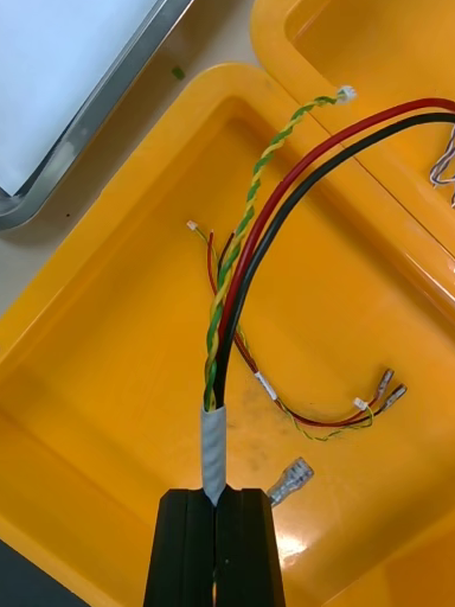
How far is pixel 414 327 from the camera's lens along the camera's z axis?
0.989 ft

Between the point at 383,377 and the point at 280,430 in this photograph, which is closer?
the point at 383,377

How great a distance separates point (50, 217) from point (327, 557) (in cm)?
32.1

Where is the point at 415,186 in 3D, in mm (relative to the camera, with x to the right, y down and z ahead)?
(87, -54, 215)

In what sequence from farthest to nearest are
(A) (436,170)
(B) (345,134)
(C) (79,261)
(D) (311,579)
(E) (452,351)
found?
(D) (311,579) → (E) (452,351) → (A) (436,170) → (C) (79,261) → (B) (345,134)

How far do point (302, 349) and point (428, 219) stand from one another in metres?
0.12

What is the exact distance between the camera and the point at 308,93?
0.21m

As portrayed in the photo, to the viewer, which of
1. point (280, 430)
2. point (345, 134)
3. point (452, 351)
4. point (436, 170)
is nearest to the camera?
point (345, 134)

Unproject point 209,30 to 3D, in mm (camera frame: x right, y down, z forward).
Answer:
(-10, -155, 255)

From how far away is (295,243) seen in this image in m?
0.29

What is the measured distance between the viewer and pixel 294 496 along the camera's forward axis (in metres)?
0.35

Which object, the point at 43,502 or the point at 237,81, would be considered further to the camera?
the point at 43,502

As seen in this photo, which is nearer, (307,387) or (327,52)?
(327,52)

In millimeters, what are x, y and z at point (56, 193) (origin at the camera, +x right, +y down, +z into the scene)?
(-110, -70, 293)

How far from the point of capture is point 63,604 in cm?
39.6

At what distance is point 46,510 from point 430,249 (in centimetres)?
29.2

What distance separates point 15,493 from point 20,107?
0.814 feet

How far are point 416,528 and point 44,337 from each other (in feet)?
0.99

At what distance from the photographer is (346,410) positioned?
32.4 centimetres

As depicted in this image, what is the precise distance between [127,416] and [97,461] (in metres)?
0.05

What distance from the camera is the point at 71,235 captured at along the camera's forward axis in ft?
0.76

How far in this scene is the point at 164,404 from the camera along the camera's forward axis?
0.33 metres

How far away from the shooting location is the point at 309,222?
284 mm
